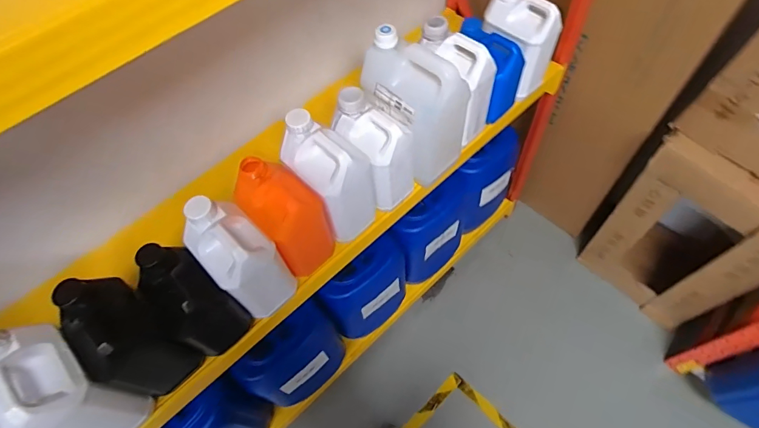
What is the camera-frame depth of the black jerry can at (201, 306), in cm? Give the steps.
Edge pixels: (138, 250), (232, 346)
Physical size across the line of sight ≈ 22.5 cm
Apparent size = √((232 − 138)² + (346 − 250)²) = 134 px
Focal length ≈ 420 px
Depth = focal length × physical size ÷ apparent size = 420 × 22.5 ÷ 134 = 70.5 cm
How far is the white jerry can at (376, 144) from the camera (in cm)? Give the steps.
Edge pixels: (344, 88), (406, 196)
Physical size across the line of sight ≈ 24.4 cm
Apparent size = √((406 − 344)² + (196 − 88)²) = 125 px
Depth = focal length × physical size ÷ apparent size = 420 × 24.4 ÷ 125 = 82.0 cm
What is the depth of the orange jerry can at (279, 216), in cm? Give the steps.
Edge pixels: (243, 158), (326, 260)
Physical size across the line of sight ≈ 24.0 cm
Apparent size = √((326 − 243)² + (260 − 158)²) = 132 px
Depth = focal length × physical size ÷ apparent size = 420 × 24.0 ÷ 132 = 76.4 cm
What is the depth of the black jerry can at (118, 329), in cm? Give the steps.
Edge pixels: (58, 283), (172, 390)
Physical size across the line of sight ≈ 24.3 cm
Apparent size = √((172 − 58)² + (390 − 283)²) = 156 px
Depth = focal length × physical size ÷ apparent size = 420 × 24.3 ÷ 156 = 65.4 cm
